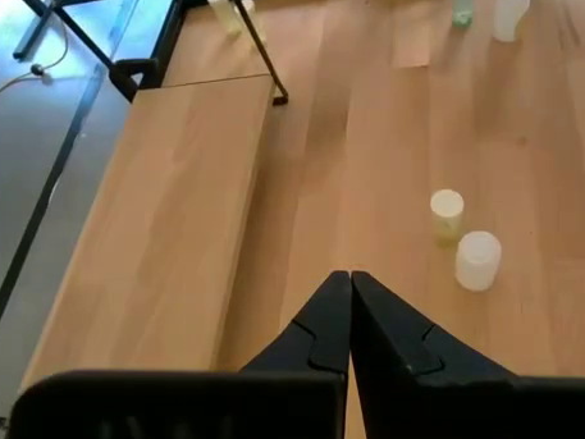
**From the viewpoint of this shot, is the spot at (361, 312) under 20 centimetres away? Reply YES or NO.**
YES

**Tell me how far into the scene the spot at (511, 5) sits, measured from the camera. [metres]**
Depth: 0.425 metres.

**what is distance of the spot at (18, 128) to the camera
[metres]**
It's about 2.257 metres away.

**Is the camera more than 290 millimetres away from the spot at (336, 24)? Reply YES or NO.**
YES

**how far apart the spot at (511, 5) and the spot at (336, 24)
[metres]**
About 0.226 metres, straight-line.

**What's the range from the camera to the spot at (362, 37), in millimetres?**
Looks like 540 millimetres.

